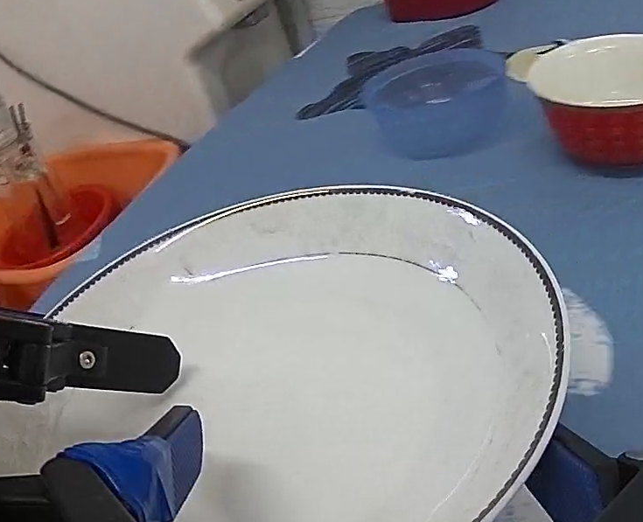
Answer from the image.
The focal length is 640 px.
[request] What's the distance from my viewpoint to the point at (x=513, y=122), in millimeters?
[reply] Its depth is about 435 millimeters.
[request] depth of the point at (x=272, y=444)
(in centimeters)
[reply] About 15.6 centimeters from the camera.
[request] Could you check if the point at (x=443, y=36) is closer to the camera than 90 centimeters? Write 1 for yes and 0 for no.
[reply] 1
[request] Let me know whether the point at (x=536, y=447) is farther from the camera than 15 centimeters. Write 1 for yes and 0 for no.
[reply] 0
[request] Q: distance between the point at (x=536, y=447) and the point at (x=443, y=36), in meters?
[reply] About 0.598 meters, straight-line.
